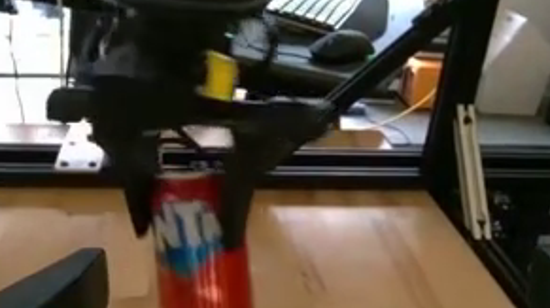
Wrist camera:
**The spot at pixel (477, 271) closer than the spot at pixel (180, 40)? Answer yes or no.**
no

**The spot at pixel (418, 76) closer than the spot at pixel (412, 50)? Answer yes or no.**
no

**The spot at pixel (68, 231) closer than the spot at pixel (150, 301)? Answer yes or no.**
no

